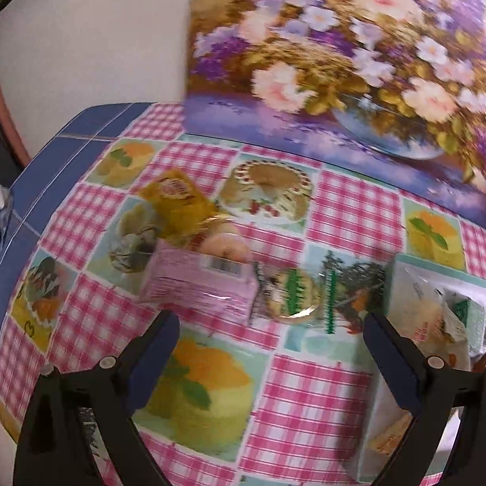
(1) Shifting the flower painting at (425, 86) which way, left or right in the camera view, would widen the horizontal gap between it and the pink packet at (212, 285)?
Solution: right
(2) To approach the flower painting at (425, 86), should a gripper at the image's centre head right or left in the picture?
Solution: right
(3) If this image loads line by line from the top down, which of the pink packet at (212, 285) or the flower painting at (425, 86) appears on screen first?
Solution: the flower painting
(4) With y pointing up, when moving the mouse from the flower painting at (425, 86) to the pink packet at (212, 285), is the vertical offset negative or positive?
Solution: negative
